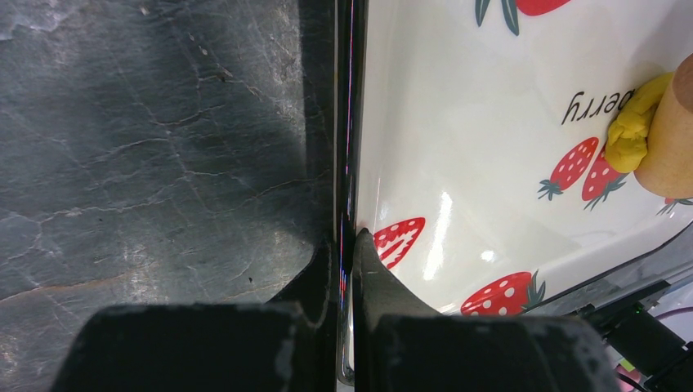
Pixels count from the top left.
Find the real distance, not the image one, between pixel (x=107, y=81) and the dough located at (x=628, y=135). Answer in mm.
about 230mm
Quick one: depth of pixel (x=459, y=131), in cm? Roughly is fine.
about 15cm
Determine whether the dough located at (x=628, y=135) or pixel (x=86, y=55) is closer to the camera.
pixel (x=86, y=55)
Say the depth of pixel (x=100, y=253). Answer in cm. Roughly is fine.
about 11cm
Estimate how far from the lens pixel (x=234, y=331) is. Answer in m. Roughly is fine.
about 0.03m
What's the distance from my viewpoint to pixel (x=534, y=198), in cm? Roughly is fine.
about 20cm
